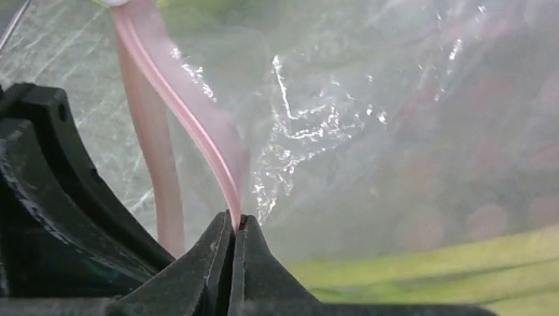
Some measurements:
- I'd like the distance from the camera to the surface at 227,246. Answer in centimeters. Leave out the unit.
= 11.4
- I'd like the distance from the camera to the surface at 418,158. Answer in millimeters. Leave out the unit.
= 369
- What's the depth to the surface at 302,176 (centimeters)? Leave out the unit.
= 38.9
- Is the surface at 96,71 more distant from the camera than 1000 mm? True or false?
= False
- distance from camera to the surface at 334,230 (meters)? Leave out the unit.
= 0.374
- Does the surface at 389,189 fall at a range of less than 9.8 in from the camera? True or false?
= False
